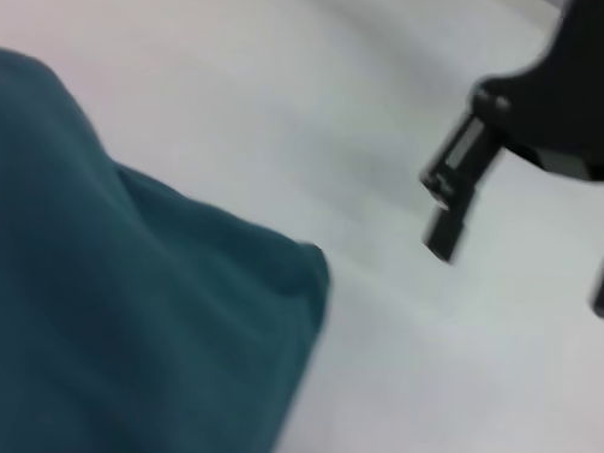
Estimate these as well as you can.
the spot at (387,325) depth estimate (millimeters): 359
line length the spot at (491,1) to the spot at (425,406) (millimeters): 444
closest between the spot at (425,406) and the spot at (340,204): spot at (425,406)
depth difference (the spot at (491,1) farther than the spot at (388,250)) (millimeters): 263
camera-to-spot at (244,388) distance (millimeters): 253
